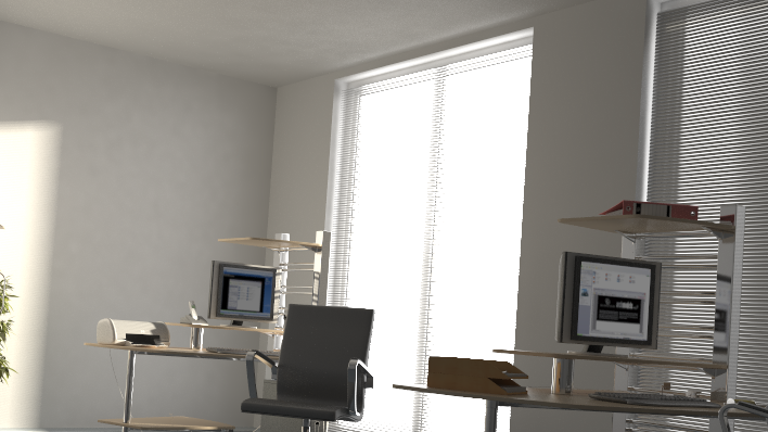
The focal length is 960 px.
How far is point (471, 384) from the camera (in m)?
3.574
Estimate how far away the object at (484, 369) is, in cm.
360.6
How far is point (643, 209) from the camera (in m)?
4.116
